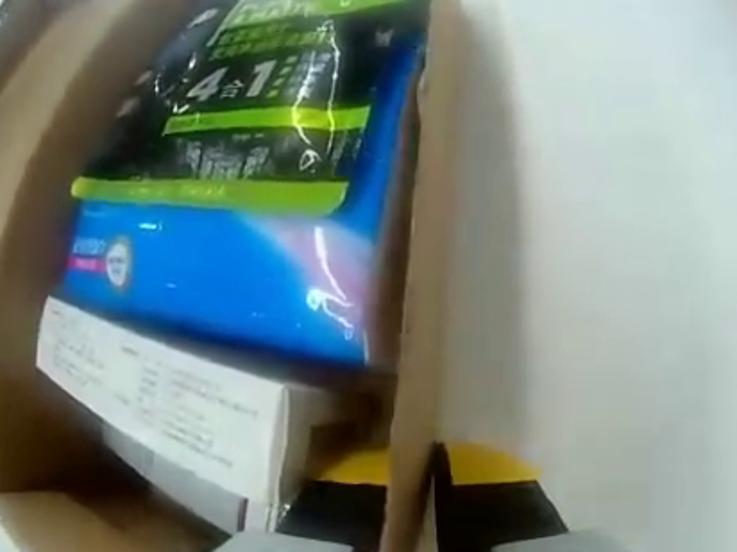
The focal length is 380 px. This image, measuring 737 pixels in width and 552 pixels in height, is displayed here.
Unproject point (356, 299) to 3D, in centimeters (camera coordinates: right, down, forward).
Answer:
(-0.3, 0.5, 8.5)

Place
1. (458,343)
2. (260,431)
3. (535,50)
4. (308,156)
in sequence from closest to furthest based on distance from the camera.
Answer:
(260,431) → (308,156) → (458,343) → (535,50)

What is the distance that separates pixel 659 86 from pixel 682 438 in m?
0.160

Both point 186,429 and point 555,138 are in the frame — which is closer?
point 186,429

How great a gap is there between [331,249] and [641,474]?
0.414 feet

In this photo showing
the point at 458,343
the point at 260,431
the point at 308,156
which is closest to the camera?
the point at 260,431

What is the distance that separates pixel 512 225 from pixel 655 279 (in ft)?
0.193

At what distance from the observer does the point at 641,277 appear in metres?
0.110

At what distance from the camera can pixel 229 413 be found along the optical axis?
2.92 inches

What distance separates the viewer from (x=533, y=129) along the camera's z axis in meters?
0.137

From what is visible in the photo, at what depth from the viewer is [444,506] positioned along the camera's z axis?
0.074 metres

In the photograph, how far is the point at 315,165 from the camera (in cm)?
9.2

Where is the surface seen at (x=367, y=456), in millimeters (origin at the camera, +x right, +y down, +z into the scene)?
(-1, 49, 95)

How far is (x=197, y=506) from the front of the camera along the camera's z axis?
10.7cm

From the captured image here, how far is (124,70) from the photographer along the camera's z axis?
139mm

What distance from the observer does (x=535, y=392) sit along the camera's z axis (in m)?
0.111

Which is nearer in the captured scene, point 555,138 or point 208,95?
point 208,95

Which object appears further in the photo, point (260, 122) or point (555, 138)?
point (555, 138)

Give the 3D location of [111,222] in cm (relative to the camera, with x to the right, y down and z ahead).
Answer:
(-9.1, -1.9, 11.0)

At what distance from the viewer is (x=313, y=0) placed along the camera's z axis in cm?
11.5

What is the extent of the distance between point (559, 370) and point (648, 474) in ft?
0.178

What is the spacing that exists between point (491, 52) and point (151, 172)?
158 millimetres

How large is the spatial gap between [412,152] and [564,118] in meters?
0.086
